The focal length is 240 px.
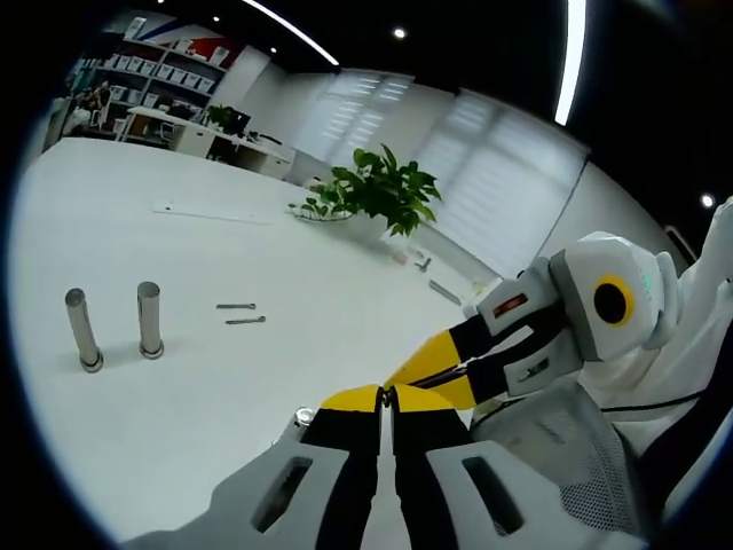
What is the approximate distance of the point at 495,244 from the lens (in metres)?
2.232

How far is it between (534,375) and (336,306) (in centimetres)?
32.1

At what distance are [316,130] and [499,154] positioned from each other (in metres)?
2.869

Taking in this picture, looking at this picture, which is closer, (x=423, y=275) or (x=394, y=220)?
(x=394, y=220)

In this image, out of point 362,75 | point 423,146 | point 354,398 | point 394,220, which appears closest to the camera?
point 354,398

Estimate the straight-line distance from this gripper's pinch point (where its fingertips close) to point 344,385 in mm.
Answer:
154

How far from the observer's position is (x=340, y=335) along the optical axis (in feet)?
1.084

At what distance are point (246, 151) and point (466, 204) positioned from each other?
314.0 centimetres

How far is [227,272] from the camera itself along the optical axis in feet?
0.952

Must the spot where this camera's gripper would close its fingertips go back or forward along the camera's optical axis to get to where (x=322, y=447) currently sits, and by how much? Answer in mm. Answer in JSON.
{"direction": "back", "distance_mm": 57}

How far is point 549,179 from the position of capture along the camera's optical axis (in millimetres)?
1927

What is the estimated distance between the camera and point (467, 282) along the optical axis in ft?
5.215

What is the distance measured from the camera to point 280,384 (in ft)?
0.660

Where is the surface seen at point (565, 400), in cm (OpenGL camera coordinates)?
(23.2, -15.2, -21.1)

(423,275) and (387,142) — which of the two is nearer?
(423,275)

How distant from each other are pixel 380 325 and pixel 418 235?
2274mm

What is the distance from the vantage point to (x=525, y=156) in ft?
6.653

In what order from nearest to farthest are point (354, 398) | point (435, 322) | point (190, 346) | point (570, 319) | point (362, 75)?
point (354, 398) < point (570, 319) < point (190, 346) < point (435, 322) < point (362, 75)

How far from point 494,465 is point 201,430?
0.185m

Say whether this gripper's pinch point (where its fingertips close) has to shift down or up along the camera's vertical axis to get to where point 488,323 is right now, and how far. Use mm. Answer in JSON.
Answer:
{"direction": "up", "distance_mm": 33}

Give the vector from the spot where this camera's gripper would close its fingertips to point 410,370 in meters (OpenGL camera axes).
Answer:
(0.013, 0.009, -0.011)

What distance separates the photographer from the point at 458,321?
721 mm

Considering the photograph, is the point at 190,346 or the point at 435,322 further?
the point at 435,322

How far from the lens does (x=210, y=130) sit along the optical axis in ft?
6.453

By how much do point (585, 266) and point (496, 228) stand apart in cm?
242.3

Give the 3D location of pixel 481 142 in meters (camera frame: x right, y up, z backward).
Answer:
(1.128, 1.542, -2.240)

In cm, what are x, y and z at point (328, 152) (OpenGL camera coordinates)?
(-79.3, 189.7, -321.0)
